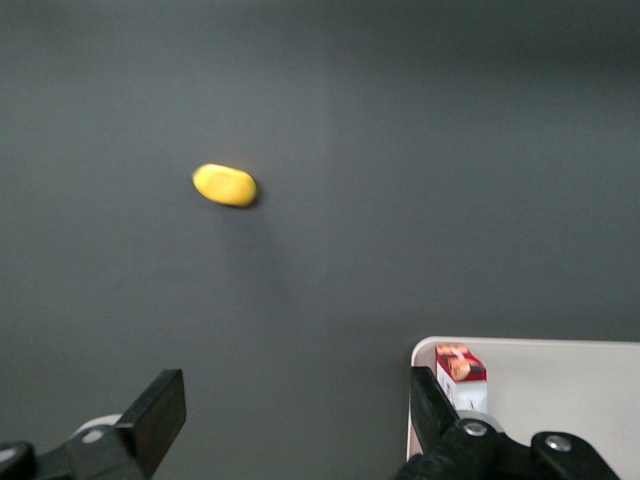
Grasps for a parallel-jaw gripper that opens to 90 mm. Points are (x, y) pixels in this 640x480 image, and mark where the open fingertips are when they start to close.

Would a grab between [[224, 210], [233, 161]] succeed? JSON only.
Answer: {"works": true}

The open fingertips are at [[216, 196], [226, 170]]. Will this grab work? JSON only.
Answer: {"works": false, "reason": "too_narrow"}

